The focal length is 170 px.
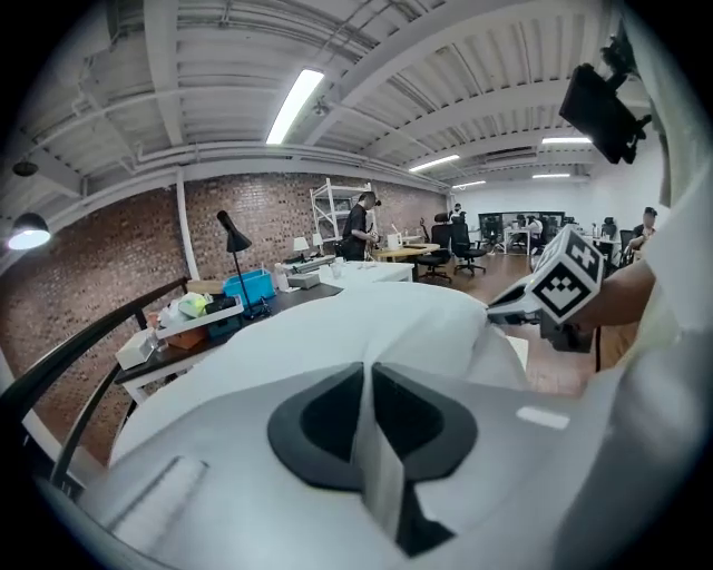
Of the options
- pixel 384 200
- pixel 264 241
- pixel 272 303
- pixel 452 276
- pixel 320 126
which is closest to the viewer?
pixel 272 303

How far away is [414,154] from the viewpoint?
360.4 centimetres

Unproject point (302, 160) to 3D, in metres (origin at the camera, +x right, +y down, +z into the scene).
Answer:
(-1.097, -2.243, 2.667)

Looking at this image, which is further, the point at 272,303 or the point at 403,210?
the point at 403,210

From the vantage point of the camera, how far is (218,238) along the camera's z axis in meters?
2.036

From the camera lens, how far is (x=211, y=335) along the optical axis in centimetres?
53.9

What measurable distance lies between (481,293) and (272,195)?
364.5cm

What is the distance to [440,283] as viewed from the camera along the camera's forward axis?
2.783 m

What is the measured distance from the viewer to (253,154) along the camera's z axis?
6.275ft

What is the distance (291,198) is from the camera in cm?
268.1

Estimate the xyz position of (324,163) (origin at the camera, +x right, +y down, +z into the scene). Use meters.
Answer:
(-0.732, -2.367, 2.947)

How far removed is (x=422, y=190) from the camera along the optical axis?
16.995 feet

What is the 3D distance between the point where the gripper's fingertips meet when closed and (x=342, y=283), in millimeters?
914

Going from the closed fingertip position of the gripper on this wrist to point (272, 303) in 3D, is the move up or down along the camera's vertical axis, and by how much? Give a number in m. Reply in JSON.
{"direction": "down", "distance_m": 0.072}

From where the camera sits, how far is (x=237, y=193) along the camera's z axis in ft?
6.932

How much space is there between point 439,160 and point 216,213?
420.3cm

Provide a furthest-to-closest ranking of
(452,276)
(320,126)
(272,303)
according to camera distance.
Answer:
(452,276)
(320,126)
(272,303)

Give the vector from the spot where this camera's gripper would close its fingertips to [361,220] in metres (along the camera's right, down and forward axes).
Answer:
(-0.005, -0.767, 1.835)

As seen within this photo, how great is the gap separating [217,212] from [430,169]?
5.387 meters

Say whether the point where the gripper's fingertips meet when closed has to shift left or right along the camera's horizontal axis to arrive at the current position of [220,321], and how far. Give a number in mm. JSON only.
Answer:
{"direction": "left", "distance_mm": 585}

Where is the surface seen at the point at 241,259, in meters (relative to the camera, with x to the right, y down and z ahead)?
(-1.856, -0.322, 2.281)

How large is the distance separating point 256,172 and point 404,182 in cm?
392.3

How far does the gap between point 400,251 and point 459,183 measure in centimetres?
501.9

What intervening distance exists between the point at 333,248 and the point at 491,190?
5405 mm

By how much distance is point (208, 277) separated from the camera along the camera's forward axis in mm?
1994

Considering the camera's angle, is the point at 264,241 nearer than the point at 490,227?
Yes

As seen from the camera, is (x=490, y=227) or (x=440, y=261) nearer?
(x=440, y=261)
